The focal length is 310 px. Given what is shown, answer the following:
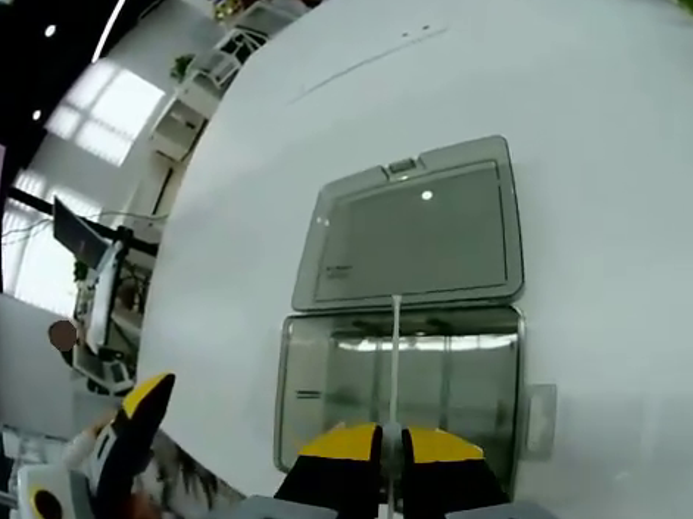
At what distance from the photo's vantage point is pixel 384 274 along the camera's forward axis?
0.205 m

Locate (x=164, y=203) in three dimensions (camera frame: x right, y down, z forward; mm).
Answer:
(-2630, -838, 3865)

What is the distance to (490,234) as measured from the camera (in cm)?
16.5

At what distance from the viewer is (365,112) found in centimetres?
33.5

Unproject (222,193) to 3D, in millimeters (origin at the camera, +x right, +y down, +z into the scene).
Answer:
(-221, -119, 515)

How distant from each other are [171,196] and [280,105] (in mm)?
3967

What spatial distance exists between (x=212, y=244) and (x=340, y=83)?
1.020 feet

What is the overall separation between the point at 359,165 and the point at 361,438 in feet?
0.867

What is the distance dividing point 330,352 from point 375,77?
336 millimetres

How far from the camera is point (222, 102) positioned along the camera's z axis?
0.864m

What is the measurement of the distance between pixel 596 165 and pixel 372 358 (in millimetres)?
217

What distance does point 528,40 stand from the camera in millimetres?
229

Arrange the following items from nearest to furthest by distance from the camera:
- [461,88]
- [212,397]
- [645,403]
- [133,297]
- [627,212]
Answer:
[645,403] → [627,212] → [461,88] → [212,397] → [133,297]

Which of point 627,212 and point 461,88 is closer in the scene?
point 627,212

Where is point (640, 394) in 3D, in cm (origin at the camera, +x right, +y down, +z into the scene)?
(15.9, 7.2, 10.0)

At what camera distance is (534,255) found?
171mm

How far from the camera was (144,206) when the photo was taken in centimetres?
379.5

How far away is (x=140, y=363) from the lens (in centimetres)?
59.2

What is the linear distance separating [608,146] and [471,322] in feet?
0.552

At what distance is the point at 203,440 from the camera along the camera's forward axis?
0.334m

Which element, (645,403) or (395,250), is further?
(395,250)

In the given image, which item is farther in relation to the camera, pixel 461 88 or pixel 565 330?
pixel 461 88

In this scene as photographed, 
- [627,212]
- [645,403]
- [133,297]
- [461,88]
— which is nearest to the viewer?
[645,403]
